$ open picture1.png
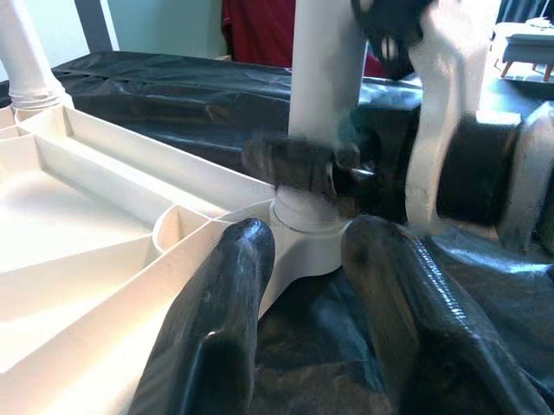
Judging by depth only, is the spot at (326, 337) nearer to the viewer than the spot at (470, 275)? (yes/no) Yes
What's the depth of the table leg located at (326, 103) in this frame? Around 6.8 inches
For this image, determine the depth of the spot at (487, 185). Around 4.6 inches
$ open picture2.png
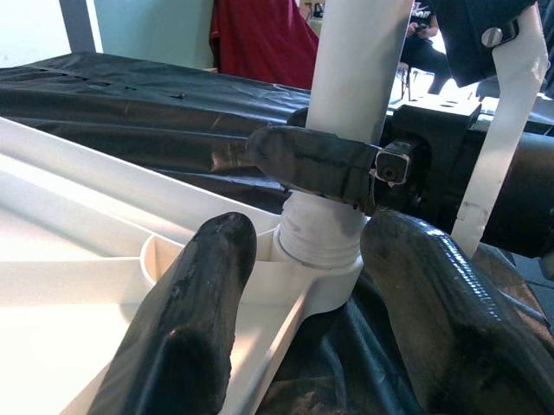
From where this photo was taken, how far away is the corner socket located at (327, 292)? Around 7.0 inches
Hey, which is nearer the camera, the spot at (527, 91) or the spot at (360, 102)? The spot at (527, 91)
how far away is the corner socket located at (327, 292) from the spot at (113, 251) Around 4.8 inches
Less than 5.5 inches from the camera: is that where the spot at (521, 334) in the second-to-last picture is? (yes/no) No
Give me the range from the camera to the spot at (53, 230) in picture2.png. Around 8.3 inches
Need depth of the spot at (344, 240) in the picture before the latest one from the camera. Around 3.6 inches
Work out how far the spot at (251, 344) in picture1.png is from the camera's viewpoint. Around 2.5 inches
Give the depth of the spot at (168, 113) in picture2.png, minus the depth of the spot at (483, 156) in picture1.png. 11.6 inches
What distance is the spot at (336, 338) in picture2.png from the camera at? Around 6.8 inches
